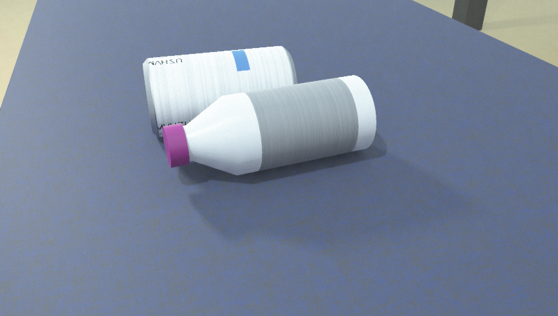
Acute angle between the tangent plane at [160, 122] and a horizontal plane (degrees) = 78°
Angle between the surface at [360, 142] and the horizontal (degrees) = 69°
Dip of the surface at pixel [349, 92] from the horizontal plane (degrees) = 29°
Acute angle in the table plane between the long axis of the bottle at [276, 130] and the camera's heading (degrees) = 70°
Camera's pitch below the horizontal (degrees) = 32°
